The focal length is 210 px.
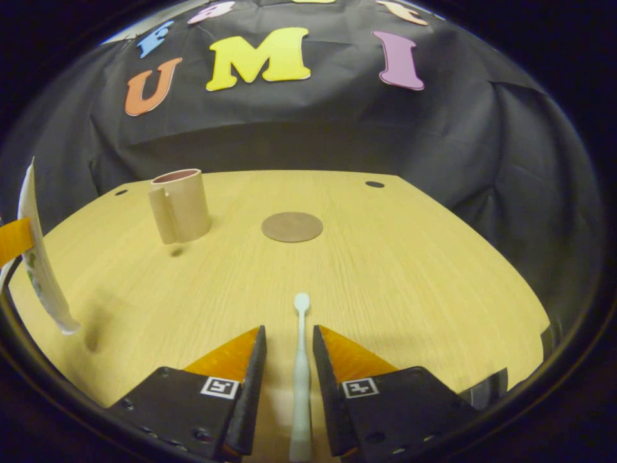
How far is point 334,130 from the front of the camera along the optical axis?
1.755 feet

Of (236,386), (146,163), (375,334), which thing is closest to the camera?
(236,386)

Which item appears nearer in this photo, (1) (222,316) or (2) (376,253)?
(1) (222,316)

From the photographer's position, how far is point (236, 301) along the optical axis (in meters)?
0.157

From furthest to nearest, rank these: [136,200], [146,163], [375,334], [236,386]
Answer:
[146,163], [136,200], [375,334], [236,386]

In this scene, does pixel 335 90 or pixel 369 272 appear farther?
pixel 335 90

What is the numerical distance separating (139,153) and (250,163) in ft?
1.722

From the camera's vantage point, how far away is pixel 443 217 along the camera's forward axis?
1.126 feet

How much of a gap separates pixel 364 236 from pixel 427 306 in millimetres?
134

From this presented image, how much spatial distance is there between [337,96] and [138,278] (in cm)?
64.5

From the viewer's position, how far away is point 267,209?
0.331 metres

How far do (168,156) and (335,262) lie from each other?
0.744 meters

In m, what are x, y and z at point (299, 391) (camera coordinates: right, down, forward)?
(-0.003, 0.108, 0.086)

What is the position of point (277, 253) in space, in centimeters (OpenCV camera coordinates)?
(-3.4, 2.8, 22.4)

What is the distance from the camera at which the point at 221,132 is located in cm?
53.8

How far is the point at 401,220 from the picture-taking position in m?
0.315

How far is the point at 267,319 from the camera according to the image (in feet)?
0.469

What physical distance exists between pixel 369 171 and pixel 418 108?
30.4cm

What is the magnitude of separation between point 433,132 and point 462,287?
58.0 centimetres

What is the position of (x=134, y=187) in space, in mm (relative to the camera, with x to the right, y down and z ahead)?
(-633, -193, 531)

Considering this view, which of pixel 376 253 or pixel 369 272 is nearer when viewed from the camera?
pixel 369 272

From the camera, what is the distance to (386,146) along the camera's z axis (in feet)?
1.796

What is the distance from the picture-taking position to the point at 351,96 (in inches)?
18.13
